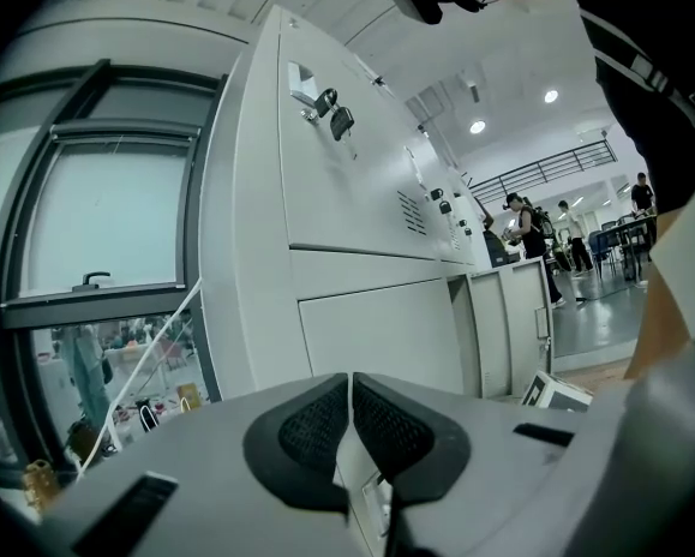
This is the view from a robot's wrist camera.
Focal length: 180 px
Operator: which one is more distant pixel 388,255 or pixel 381,395
a: pixel 381,395
b: pixel 388,255
Robot: b
Operator: i need the depth for pixel 361,190
a: 3.5 in
b: 6.8 in
c: 1.8 in
Robot: b
Operator: Between pixel 397,334 and pixel 265,264, which is nearer the lens?
a: pixel 397,334
b: pixel 265,264
Robot: b
Operator: depth from camera for pixel 479,297
a: 19.0 in
b: 12.8 in
Robot: a
Operator: Estimate the distance between the camera and pixel 261,163.
a: 3.9 in
b: 8.5 in
Robot: a
